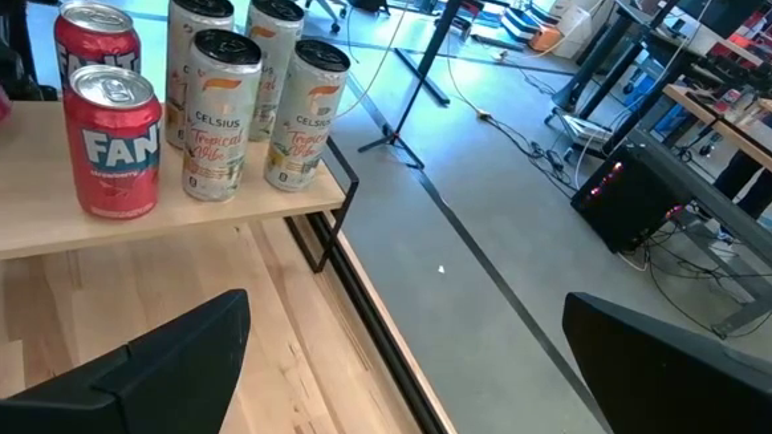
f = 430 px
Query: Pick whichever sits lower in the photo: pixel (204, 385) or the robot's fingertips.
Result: Pixel (204, 385)
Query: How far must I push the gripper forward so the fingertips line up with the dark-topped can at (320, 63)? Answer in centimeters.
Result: 33.2 cm
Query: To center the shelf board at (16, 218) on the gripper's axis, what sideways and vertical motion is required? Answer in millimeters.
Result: 308 mm left, 55 mm down
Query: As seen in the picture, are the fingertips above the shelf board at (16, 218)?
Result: No
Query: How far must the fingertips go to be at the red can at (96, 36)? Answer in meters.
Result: 0.395 m
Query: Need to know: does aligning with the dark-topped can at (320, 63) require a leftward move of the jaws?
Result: Yes
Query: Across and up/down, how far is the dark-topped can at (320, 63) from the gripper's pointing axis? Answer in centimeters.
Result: 6.3 cm left, 6.5 cm up
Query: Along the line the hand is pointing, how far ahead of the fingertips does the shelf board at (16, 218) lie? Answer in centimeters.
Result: 23.6 cm
